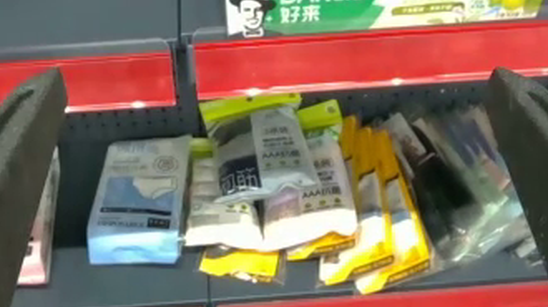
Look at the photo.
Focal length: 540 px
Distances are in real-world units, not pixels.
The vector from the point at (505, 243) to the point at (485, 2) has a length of 0.57 m.
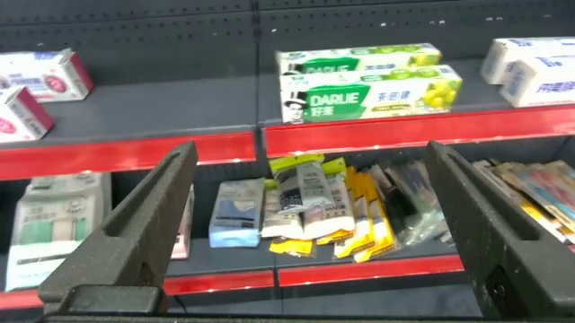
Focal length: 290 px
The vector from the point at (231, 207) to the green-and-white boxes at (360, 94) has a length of 0.50 m.
